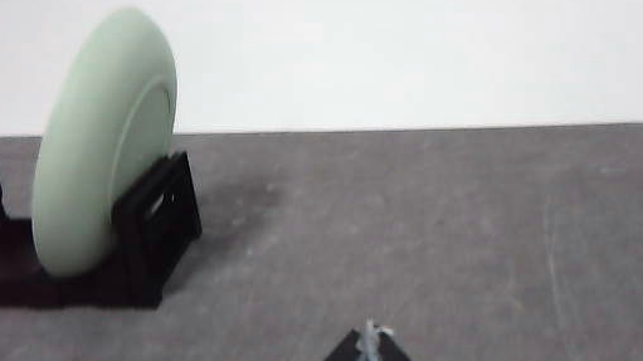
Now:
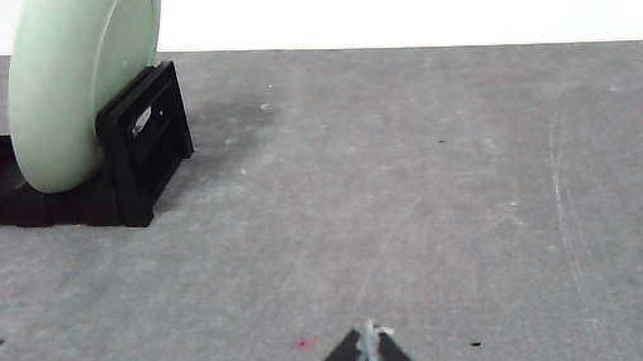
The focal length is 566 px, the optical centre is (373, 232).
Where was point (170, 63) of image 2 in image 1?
[183, 153]
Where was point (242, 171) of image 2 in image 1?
[248, 252]
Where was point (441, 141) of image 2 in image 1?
[439, 222]
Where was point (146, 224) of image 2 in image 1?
[155, 306]
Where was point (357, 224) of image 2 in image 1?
[360, 306]
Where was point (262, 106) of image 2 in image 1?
[268, 187]
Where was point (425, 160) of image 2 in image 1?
[425, 241]
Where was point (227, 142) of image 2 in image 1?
[234, 223]
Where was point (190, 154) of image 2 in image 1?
[199, 234]
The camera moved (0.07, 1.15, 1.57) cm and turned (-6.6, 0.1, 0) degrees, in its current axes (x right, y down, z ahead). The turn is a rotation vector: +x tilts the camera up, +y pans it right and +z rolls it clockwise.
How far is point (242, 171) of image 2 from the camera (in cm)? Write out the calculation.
Match in image 1: (248, 252)
Lens distortion: small
Corrected for the turn = (248, 252) rotated by (6.6, -0.1, 0) degrees = (247, 187)
Disparity in y = 187 − 171 = 16 px
Pixels from centre = 187 − 232 = -45 px
Depth = (focal length × move down − pixels from centre × move ahead) / disparity = (566 × 1.15 − (-45) × 1.57) / 16 = (650.9 − (-70.65)) / 16 = 721.55 / 16 = 45.1 cm
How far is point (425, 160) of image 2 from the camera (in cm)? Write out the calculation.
Match in image 1: (425, 241)
Lens distortion: small
Corrected for the turn = (425, 241) rotated by (6.6, -0.1, 0) degrees = (424, 176)
Disparity in y = 176 − 160 = 16 px
Pixels from centre = 176 − 232 = -56 px
Depth = (focal length × move down − pixels from centre × move ahead) / disparity = (566 × 1.15 − (-56) × 1.57) / 16 = (650.9 − (-87.92)) / 16 = 738.82 / 16 = 46.2 cm
